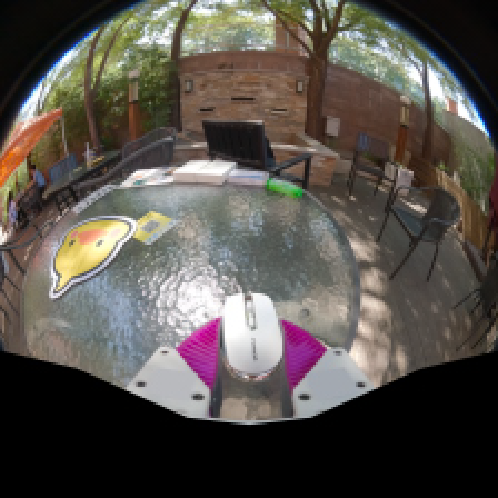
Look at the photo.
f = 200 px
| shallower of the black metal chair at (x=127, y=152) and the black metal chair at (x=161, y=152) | The black metal chair at (x=161, y=152). |
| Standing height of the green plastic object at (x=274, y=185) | 22 mm. |
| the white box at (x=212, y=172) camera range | 489 mm. |
